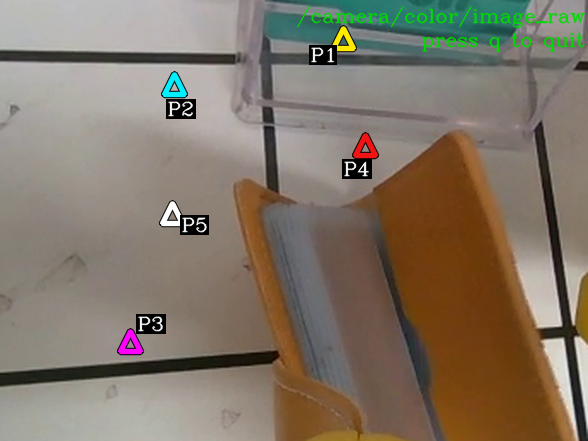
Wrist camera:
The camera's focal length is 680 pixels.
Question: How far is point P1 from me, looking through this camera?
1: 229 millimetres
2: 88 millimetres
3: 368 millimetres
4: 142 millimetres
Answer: 1: 229 millimetres

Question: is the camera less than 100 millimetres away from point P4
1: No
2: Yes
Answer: 1: No

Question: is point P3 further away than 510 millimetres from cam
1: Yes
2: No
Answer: 2: No

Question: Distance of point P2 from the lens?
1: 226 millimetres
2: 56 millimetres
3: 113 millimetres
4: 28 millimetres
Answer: 1: 226 millimetres

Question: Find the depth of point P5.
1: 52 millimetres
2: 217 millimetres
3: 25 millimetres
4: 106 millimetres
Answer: 2: 217 millimetres

